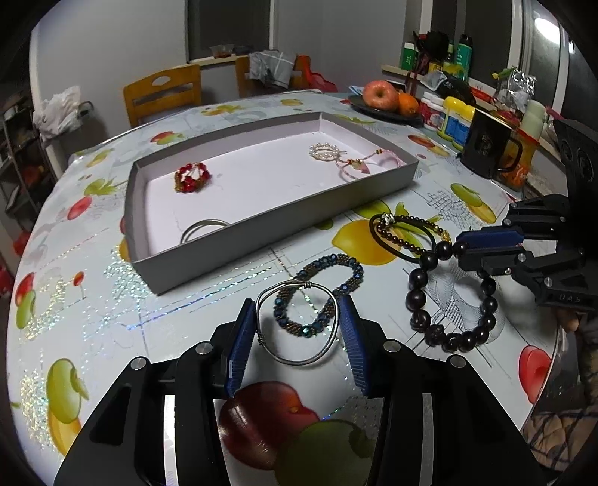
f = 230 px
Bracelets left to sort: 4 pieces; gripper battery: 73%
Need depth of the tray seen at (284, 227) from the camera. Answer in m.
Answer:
0.176 metres
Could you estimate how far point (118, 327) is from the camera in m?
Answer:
0.123 metres
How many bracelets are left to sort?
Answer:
4 pieces
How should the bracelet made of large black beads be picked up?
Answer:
Grip it gently by a few beads and lift slowly so that the strand is not overstretched.
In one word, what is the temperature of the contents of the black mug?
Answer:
Unknown
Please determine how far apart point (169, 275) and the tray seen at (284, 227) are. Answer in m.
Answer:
0.093 metres
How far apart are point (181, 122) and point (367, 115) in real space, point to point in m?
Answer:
0.447 metres
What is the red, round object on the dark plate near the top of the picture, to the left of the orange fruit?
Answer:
An apple
